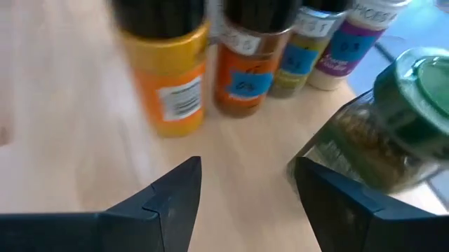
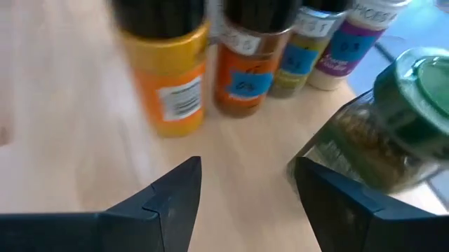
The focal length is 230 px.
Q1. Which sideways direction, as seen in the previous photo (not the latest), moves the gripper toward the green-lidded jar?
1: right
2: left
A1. 1

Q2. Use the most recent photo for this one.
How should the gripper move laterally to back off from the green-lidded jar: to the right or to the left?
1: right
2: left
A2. 2

